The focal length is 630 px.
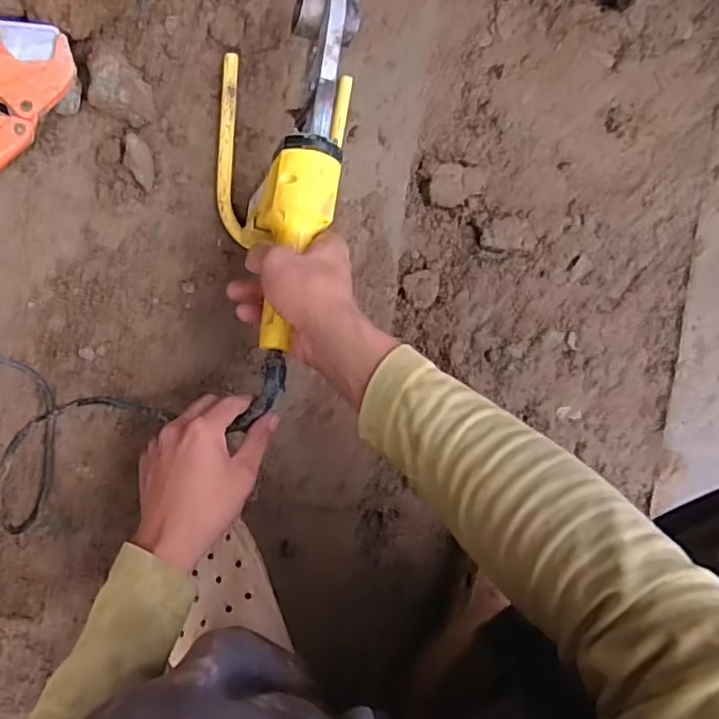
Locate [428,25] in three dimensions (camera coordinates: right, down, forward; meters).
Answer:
(0.061, -0.321, 0.627)

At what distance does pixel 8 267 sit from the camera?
1.619ft

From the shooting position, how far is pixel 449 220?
2.126 feet

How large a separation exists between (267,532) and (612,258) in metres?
0.447

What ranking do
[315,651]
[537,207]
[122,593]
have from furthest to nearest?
1. [537,207]
2. [315,651]
3. [122,593]

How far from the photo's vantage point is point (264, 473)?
1.953 ft

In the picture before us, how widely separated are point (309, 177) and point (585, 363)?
372mm

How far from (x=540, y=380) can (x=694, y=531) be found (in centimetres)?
27.8

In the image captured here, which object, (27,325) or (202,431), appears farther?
(27,325)

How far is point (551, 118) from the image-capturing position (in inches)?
26.85

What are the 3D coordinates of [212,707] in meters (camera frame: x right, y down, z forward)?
(-0.055, 0.129, 0.226)

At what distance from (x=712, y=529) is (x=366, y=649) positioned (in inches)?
13.86

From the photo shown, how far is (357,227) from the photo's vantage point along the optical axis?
0.613 m

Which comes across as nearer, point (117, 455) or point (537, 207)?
point (117, 455)

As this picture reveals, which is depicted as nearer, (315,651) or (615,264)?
(315,651)

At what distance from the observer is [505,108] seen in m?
0.670

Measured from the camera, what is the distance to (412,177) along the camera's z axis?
0.631 metres

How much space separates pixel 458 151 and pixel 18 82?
41.2 cm

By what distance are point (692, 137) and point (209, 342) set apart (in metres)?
0.537

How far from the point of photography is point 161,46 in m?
0.550

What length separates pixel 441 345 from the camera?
2.118 feet

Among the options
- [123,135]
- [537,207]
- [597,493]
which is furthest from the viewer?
[537,207]

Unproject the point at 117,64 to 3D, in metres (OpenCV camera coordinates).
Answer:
(-0.204, -0.248, 0.501)
